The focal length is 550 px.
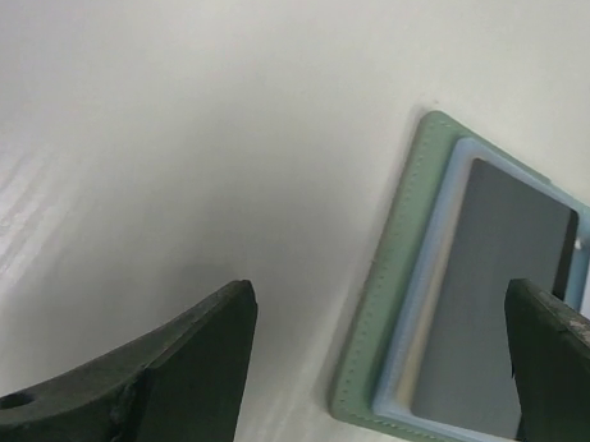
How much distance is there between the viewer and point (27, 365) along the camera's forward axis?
0.138 meters

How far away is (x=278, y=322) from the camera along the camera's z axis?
0.159m

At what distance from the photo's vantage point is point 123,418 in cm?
7.9

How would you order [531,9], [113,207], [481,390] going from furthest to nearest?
1. [531,9]
2. [481,390]
3. [113,207]

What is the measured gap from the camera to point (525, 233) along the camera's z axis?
18.3cm

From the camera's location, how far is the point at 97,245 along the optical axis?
14.6cm

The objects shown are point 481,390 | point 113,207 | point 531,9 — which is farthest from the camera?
point 531,9

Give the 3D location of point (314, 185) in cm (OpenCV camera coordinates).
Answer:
(0.6, -1.1, 16.7)

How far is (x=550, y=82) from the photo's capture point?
0.677 feet

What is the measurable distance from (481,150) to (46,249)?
132 millimetres

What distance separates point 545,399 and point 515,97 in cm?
12.9

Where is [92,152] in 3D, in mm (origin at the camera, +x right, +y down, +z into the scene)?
(-49, -17, 148)

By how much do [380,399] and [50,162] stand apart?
0.107 m

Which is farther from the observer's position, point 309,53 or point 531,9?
point 531,9

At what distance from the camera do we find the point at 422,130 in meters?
0.179

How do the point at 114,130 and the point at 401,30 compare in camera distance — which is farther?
the point at 401,30

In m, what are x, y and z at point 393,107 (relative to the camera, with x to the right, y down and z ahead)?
(0.033, -0.037, 0.180)

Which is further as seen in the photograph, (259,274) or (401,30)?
(401,30)

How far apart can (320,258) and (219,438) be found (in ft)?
0.206

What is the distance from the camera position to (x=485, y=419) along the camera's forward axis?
0.170 m

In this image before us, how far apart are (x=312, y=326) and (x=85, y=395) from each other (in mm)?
88

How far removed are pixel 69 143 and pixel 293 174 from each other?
0.058m

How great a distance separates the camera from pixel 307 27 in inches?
6.79
